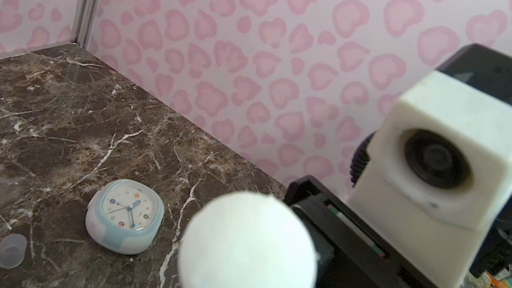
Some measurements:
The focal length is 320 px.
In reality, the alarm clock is 4 inches wide.
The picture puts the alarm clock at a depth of 18 inches.
